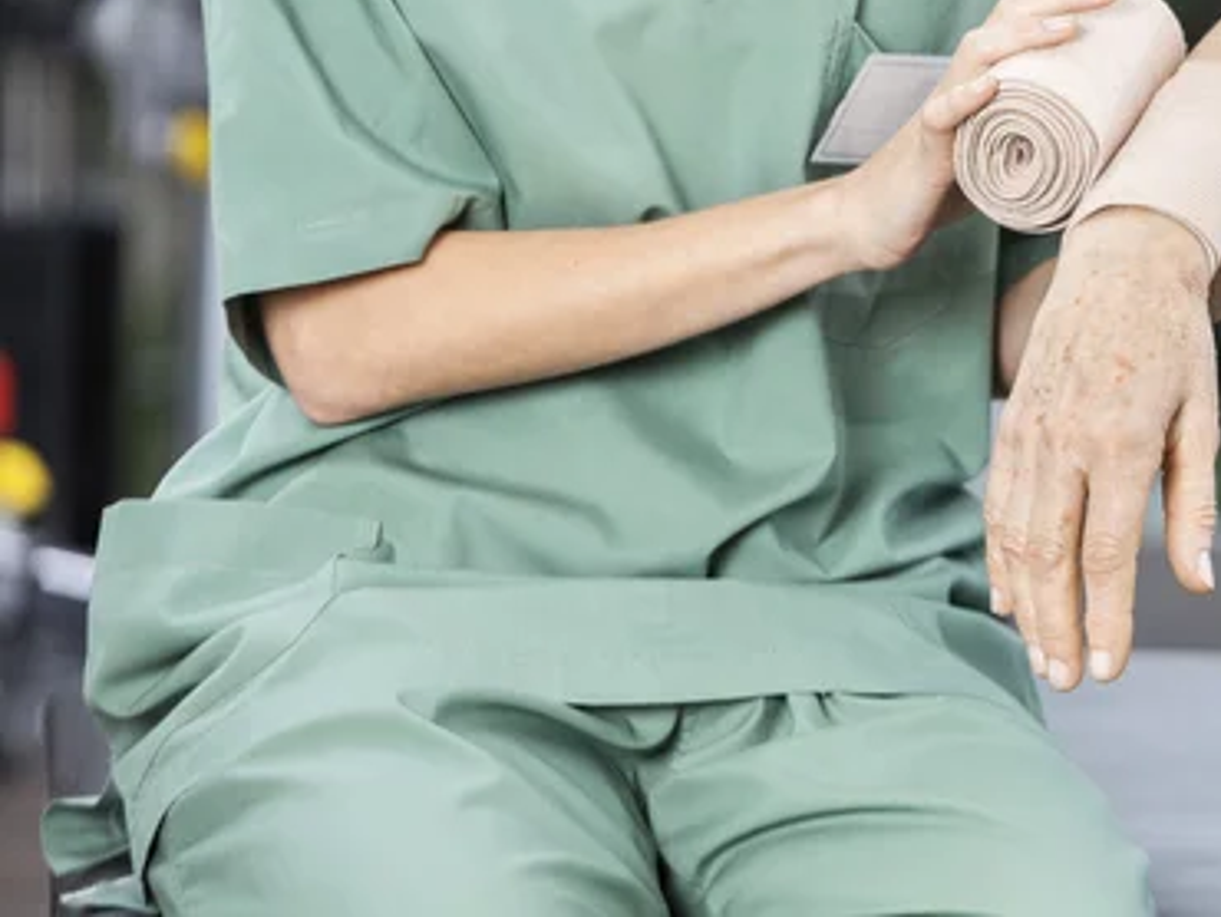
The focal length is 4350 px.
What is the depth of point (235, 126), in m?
1.74
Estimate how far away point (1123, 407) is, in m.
1.58
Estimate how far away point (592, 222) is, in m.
1.77
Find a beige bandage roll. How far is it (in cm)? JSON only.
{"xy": [1067, 113], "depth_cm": 164.5}
